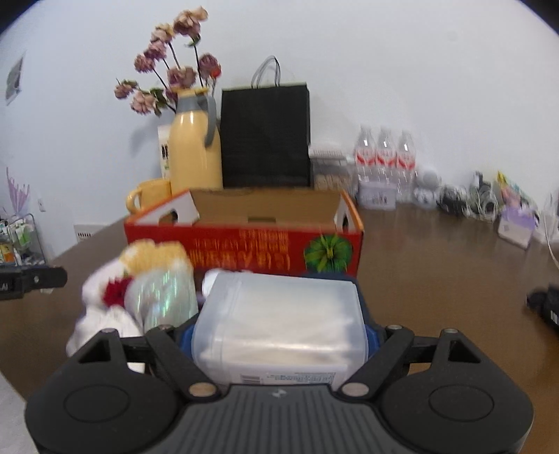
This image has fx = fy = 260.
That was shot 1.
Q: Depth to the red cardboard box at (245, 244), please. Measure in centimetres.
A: Approximately 31.5 centimeters.
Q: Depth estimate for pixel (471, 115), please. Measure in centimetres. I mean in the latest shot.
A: Approximately 58.4 centimeters.
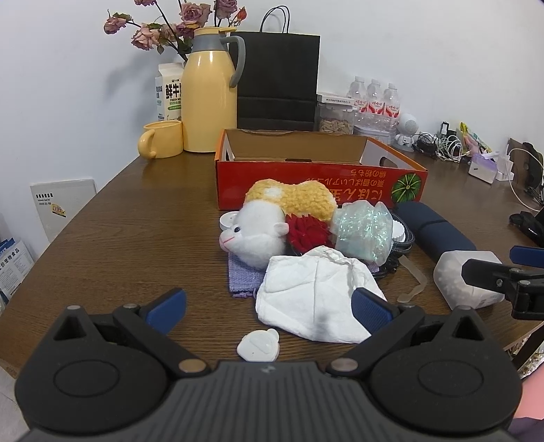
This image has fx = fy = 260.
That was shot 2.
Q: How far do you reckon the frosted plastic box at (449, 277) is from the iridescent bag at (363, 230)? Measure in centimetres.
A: Approximately 11.4 centimeters.
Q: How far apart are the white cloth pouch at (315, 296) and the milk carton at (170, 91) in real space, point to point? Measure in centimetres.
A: Approximately 62.8 centimeters.
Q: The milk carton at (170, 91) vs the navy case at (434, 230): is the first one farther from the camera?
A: Yep.
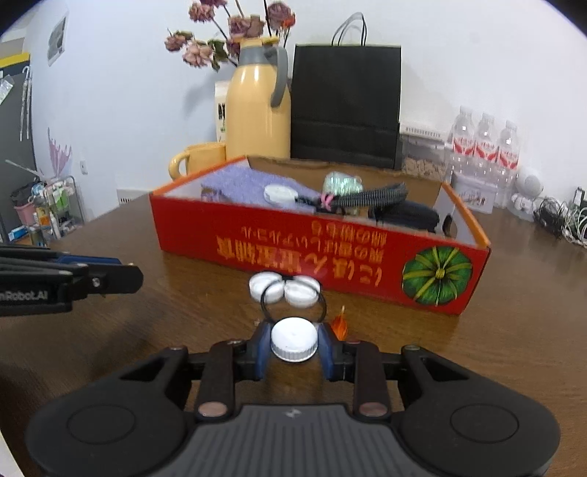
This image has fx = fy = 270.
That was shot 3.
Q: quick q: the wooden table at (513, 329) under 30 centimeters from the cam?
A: Yep.
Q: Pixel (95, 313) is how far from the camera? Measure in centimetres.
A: Approximately 20.2 centimeters.
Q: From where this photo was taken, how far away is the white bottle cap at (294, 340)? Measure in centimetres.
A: Approximately 13.7 centimeters.
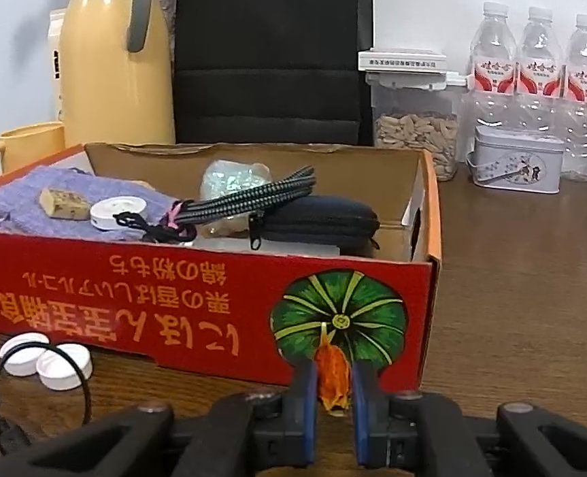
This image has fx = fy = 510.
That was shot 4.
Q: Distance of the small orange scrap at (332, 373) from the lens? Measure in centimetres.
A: Approximately 14.2 centimeters.
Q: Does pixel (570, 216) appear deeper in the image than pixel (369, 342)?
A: Yep.
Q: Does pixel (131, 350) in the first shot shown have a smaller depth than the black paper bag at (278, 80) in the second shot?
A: Yep.
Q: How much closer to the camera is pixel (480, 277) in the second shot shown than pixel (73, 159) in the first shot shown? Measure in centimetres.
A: 78.5 centimeters.
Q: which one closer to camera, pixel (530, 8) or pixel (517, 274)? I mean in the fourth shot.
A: Pixel (517, 274).
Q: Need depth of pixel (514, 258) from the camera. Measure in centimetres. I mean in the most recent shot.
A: Approximately 37.1 centimeters.
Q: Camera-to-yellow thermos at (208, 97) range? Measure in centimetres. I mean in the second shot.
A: Approximately 53.2 centimeters.
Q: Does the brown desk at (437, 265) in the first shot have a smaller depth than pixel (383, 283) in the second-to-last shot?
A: Nope.
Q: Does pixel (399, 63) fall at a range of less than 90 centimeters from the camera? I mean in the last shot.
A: Yep.
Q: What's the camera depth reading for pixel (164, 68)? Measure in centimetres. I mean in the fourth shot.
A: Approximately 56.7 centimeters.
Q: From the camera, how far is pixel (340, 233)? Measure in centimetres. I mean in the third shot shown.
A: Approximately 20.8 centimeters.
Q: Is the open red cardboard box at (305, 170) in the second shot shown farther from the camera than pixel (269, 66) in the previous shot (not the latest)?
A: Nope.
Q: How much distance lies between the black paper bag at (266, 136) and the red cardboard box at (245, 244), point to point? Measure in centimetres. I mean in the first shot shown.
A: Approximately 46.4 centimeters.
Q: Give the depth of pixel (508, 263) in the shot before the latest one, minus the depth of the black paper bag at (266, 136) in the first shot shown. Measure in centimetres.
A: -36.3 centimeters.
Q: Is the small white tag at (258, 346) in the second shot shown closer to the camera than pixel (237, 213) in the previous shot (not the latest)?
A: Yep.
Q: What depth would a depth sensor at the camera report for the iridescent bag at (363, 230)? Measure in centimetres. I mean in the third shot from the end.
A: Approximately 21.4 centimeters.
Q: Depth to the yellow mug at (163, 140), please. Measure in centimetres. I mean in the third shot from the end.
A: Approximately 54.4 centimeters.
